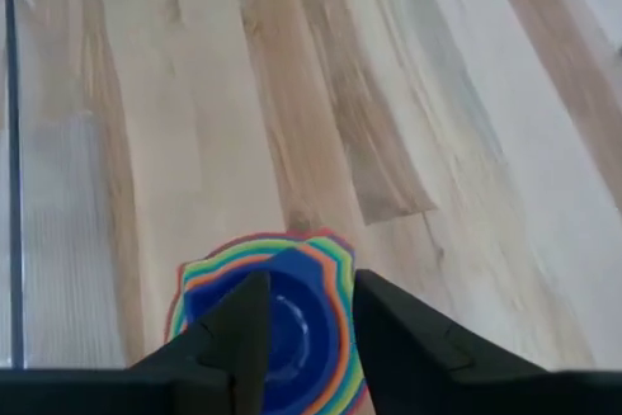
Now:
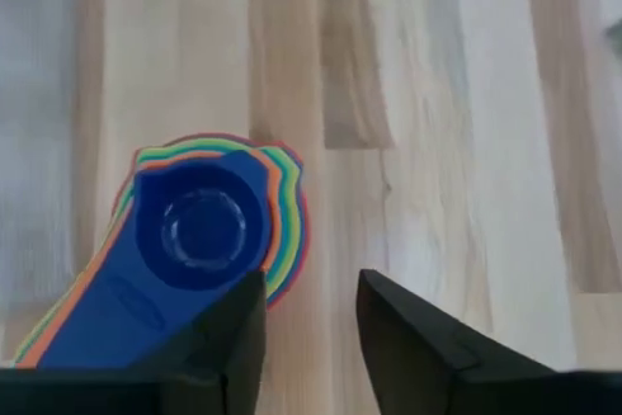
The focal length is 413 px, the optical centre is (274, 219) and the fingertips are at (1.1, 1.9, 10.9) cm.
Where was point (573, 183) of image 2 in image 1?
out of view
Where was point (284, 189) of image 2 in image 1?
[341, 279]
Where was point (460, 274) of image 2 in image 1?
[546, 329]
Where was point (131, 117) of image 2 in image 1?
[166, 234]
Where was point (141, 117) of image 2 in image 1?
[176, 233]
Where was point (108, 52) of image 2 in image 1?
[136, 175]
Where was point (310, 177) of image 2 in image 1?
[359, 257]
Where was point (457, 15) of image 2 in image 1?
[464, 71]
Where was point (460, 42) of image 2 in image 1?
[474, 94]
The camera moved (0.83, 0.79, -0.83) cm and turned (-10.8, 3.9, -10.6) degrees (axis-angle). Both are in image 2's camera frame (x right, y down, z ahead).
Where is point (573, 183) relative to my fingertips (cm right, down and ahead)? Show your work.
In image 1: out of view, so can't triangulate
Depth by eye ≈ 23.5 cm
Right of the camera ≈ 17.2 cm
Down from the camera ≈ -2.1 cm
Offset = (right, down, depth) − fingertips = (17.2, -2.1, 23.5) − (1.1, 1.9, 10.9) = (16.1, -4.0, 12.6) cm
Is that point where the fingertips would close? no
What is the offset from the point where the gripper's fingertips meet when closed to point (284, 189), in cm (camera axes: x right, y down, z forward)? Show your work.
In image 1: (341, 279)
Lens distortion: small
With the camera's turn undone = (341, 279) rotated by (10.8, -3.9, 10.6) degrees = (307, 209)
Disparity in x = 307 − 284 = 23 px
Pixels from centre = 307 − 274 = 33 px
Depth = (focal length × move right − pixels from centre × move ahead) ÷ disparity = (413 × 0.83 − 33 × (-0.83)) ÷ 23 = (342.79 − (-27.39)) ÷ 23 = 370.18 ÷ 23 = 16.1 cm
Right of the camera = (x − centre x) × depth ÷ focal length = (284 − 274) × 16.1 ÷ 413 = 0.4 cm
Down from the camera = (y − centre y) × depth ÷ focal length = (189 − 219) × 16.1 ÷ 413 = -1.2 cm
Offset = (right, down, depth) − fingertips = (0.4, -1.2, 16.1) − (1.1, 1.9, 10.9) = (-0.7, -3.1, 5.2) cm
Is that point where the fingertips would close? no
